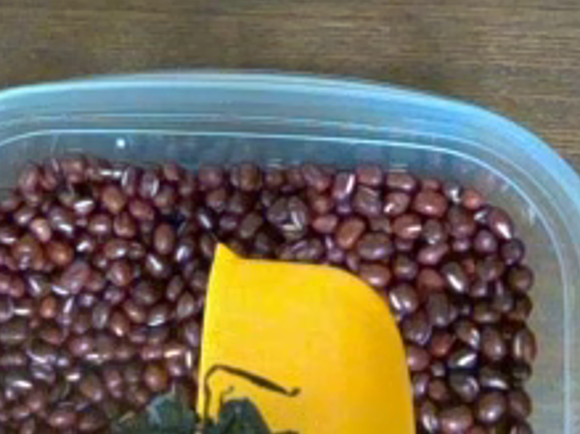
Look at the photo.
Q: the surface at (382,398) further than 200 mm from cam
True or false?
A: false
Q: What's the depth of the surface at (324,43) in this frame in millimeters? Answer in a sentence.
A: It's about 256 mm away.
Q: From the camera, how far is the surface at (287,19) in millimeters? Tell me briefly.
A: Depth: 257 mm.
Q: How far off is the surface at (382,419) from whoever took this picture in millimeters? Tell me briefly.
A: Approximately 121 mm.
Q: Which is more close to camera, the surface at (345,38) or the surface at (184,109)? Answer in a sentence.
A: Pretty sure it's the surface at (184,109).
Q: I'd like to know the distance between the surface at (287,19) and the surface at (184,109). In millimeters, please. Answer in a sentence.
A: It comes to 84 mm.
Q: In this picture, how far from the camera is the surface at (387,9) in millimeters? Tell me briefly.
A: 256 mm, roughly.
Q: Between the surface at (345,38) and the surface at (387,9), what's the distance in millimeters? Tell me briefly.
A: Straight line: 15 mm.
